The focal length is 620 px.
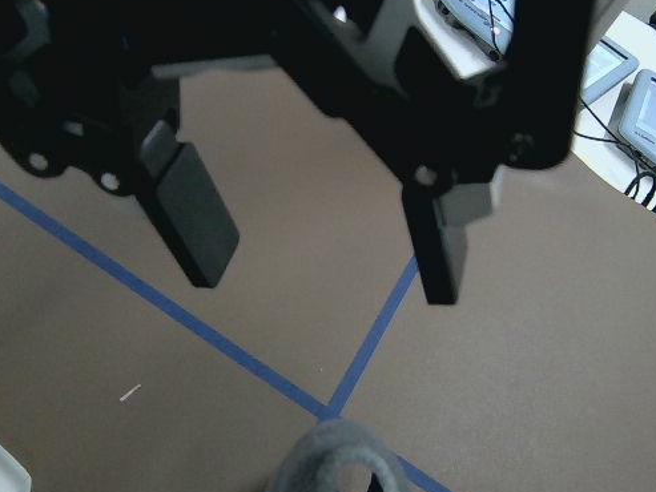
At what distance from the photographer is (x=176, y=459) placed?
0.364 metres

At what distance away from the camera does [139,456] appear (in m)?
0.359

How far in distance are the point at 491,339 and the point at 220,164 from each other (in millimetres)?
260

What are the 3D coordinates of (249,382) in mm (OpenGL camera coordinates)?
(-51, -89, -405)

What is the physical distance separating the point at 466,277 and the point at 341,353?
14.0 cm

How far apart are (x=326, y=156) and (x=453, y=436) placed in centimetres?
26.0

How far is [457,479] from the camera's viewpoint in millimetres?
408

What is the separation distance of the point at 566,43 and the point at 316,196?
0.419m

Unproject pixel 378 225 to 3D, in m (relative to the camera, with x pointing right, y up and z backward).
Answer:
(0.043, 0.017, -0.518)

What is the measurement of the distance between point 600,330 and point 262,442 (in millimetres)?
310

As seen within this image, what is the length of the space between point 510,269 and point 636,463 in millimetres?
176

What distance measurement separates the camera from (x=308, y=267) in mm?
471

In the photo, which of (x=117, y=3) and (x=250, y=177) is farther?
(x=250, y=177)

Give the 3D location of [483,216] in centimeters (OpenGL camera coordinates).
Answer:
(3.4, 0.7, -13.6)

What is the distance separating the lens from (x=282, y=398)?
1.330ft

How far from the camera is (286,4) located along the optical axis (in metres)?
0.105

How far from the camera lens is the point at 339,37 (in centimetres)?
11.1

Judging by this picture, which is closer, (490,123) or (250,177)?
(490,123)

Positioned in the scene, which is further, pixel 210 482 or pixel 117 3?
pixel 210 482

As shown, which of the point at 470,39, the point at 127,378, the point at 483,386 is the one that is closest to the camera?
the point at 127,378

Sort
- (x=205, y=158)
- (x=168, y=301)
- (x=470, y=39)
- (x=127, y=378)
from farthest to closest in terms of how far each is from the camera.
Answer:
(x=470, y=39) > (x=205, y=158) > (x=168, y=301) > (x=127, y=378)

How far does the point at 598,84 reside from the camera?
909 mm

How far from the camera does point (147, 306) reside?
0.415 m
